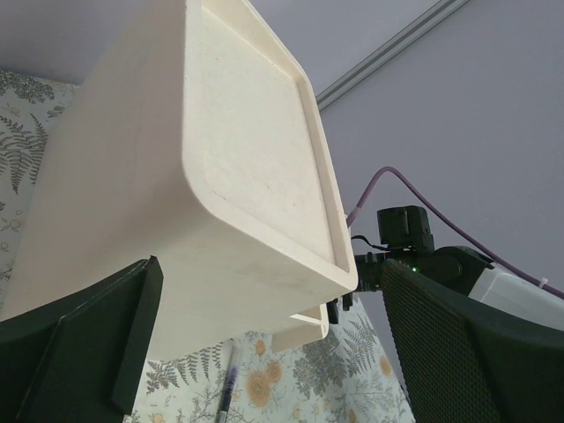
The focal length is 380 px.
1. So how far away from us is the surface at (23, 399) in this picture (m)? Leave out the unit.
0.067
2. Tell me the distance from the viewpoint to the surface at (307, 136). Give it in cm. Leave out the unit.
38.9
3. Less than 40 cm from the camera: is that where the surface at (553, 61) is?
No.
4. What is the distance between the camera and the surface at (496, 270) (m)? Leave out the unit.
0.468
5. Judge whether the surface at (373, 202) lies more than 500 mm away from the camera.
Yes.
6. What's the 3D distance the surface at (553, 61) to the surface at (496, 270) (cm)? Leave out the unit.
43.6
